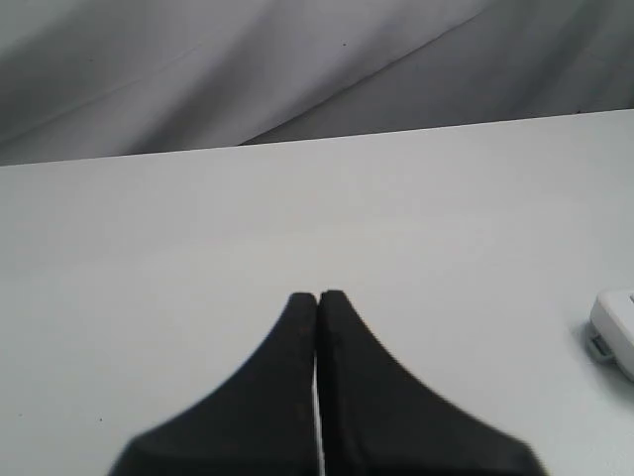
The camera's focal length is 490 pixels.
depth order the surface at (165, 295) vs the surface at (446, 200) - farther ... surface at (446, 200)
nearest pick (the surface at (103, 25), the surface at (292, 420)) ... surface at (292, 420)
foreground pick, the surface at (615, 87) vs the surface at (234, 64) ... surface at (234, 64)
the surface at (461, 36) depth value (cm) ... 93.7
